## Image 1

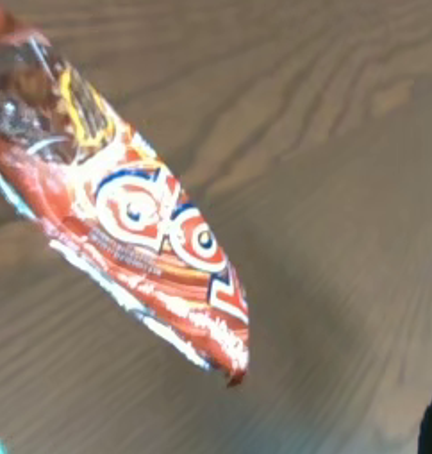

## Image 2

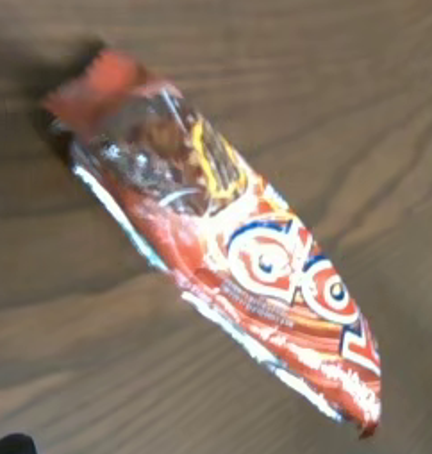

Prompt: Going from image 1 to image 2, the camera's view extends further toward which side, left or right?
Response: left

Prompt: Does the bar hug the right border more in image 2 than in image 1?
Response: yes

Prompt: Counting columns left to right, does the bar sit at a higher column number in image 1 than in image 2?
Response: no

